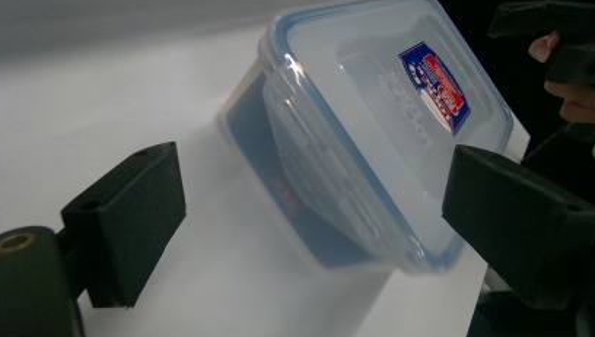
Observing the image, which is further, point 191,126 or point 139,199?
point 191,126

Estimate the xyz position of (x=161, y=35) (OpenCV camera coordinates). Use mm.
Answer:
(-75, -73, 172)

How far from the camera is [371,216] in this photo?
11.9 centimetres

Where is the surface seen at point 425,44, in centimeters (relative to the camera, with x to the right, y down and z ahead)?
(7.7, -7.5, 19.1)

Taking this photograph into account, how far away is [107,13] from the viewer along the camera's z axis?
0.518ft

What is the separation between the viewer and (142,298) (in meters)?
0.120

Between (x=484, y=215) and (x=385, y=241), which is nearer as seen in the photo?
(x=484, y=215)

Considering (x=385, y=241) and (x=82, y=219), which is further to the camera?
(x=385, y=241)

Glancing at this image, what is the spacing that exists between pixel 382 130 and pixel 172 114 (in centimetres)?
10.2

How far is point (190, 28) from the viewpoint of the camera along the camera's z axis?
18.5cm

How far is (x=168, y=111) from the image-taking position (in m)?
0.158

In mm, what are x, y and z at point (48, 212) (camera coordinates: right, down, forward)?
(-91, 16, 114)

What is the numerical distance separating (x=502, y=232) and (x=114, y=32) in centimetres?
18.3

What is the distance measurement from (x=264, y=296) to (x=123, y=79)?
124 millimetres

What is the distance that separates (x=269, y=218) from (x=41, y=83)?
0.116m

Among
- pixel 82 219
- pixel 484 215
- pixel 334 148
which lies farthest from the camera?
pixel 334 148

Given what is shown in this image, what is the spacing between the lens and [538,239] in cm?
6.9

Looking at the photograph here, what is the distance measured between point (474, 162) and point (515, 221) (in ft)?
0.061

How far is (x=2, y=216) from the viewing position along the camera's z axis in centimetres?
10.6

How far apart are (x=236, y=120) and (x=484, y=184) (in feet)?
0.392

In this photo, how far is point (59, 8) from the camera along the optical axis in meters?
0.145

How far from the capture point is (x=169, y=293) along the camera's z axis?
0.416 feet

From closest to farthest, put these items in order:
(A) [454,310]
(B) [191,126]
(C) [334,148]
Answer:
(C) [334,148] → (B) [191,126] → (A) [454,310]
